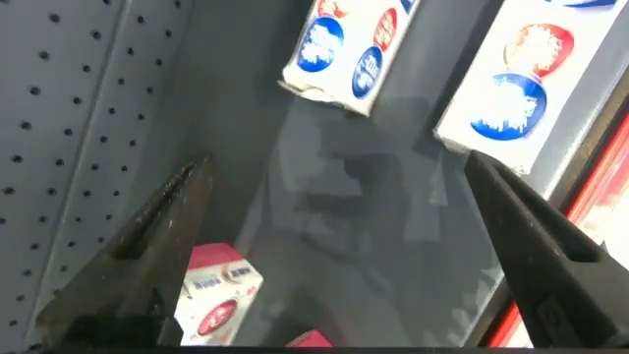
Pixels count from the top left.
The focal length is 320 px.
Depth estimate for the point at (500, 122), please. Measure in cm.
11.9
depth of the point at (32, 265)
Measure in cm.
26.0
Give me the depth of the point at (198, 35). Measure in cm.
26.9
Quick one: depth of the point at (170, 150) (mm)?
278
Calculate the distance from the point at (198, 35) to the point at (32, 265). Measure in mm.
233
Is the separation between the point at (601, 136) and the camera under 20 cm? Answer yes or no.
Yes
